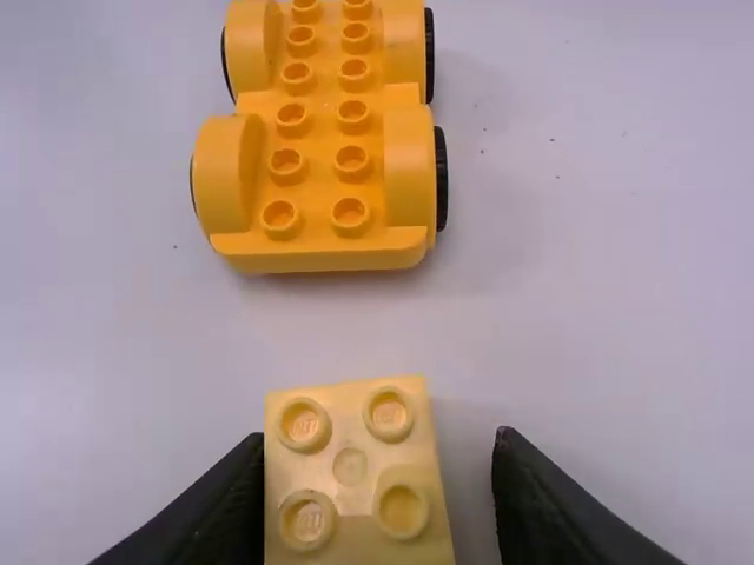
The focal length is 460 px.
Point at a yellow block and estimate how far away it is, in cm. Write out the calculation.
Location: (355, 494)
Edges: (265, 470), (438, 470)
Size in pixels = 438 - 265 = 173 px
True size ≈ 3.2 cm
Distance from the camera = focal length · true size / size in pixels = 460 · 3.2 / 173 = 8.5 cm
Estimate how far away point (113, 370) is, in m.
0.117
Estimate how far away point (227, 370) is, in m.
0.115
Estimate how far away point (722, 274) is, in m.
0.116
